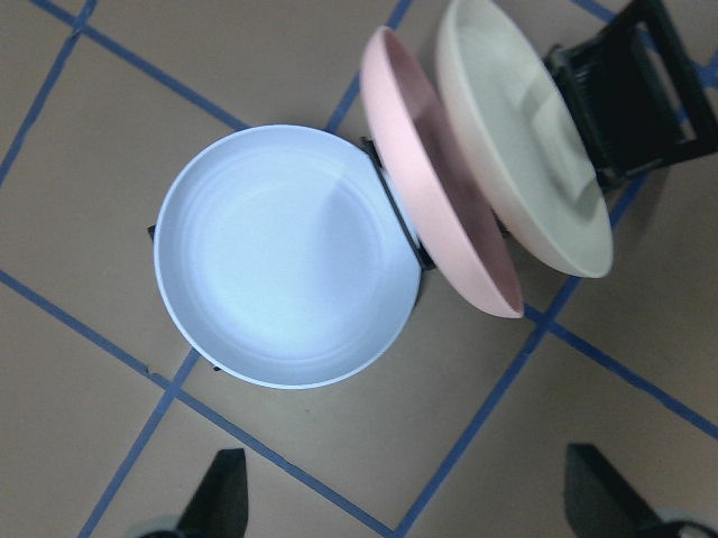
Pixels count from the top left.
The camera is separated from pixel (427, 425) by forty-six centimetres.
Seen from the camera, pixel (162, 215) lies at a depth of thirty-seven centimetres.
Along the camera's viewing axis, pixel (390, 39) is thirty-two centimetres out.
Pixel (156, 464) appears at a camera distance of forty-nine centimetres.
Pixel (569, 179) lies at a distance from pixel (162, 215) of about thirty-one centimetres.
